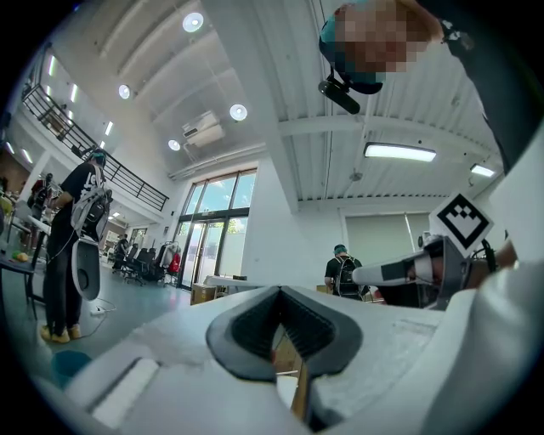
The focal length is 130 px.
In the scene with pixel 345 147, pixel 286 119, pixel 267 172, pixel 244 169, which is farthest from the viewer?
pixel 244 169

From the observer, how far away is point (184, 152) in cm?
457.8

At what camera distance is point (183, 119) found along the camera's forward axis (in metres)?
3.379

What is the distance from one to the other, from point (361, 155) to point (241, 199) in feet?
11.397

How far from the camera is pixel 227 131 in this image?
3849 mm

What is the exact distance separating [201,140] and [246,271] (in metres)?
4.878

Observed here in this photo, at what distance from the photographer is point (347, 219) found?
8.910 feet

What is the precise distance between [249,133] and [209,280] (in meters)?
4.610

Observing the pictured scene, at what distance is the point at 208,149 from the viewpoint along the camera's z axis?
4.532 metres

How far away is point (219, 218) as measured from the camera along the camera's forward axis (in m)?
3.948

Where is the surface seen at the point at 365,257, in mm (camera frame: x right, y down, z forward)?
(1918, 795, 2320)

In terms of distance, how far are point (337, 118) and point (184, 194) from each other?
19.469 ft

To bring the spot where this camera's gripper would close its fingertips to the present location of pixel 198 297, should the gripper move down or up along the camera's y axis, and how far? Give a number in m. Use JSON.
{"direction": "down", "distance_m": 1.565}

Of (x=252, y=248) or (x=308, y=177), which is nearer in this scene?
(x=308, y=177)

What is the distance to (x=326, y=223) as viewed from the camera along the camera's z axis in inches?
107.61

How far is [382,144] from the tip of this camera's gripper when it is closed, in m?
1.827

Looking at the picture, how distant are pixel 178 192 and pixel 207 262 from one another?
3885mm

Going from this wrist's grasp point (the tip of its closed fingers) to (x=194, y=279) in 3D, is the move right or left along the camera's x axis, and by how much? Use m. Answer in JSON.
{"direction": "left", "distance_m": 2.475}

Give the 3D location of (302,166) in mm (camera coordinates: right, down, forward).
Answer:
(450, -916, 2024)

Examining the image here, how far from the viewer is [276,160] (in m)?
1.662

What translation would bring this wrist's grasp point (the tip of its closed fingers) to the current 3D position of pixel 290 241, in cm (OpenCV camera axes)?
(32.2, 42.0, 267.8)

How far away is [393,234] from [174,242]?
6.354 meters

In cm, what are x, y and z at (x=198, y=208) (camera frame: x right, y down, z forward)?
(-299.0, -46.3, 451.8)

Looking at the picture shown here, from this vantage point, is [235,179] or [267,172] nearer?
[267,172]

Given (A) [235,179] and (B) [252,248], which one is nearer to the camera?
(B) [252,248]

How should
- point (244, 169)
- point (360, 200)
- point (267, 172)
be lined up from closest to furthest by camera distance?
point (360, 200) < point (267, 172) < point (244, 169)

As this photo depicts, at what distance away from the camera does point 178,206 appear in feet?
14.993
